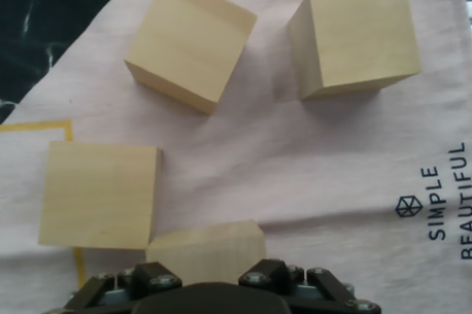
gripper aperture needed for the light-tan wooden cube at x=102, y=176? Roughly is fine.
The light-tan wooden cube at x=102, y=176 is roughly 6 cm across.
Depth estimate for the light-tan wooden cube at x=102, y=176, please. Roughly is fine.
Measured from the camera, the light-tan wooden cube at x=102, y=176 is 26 cm away.
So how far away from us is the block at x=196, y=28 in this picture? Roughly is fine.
The camera depth at the block at x=196, y=28 is 27 cm.
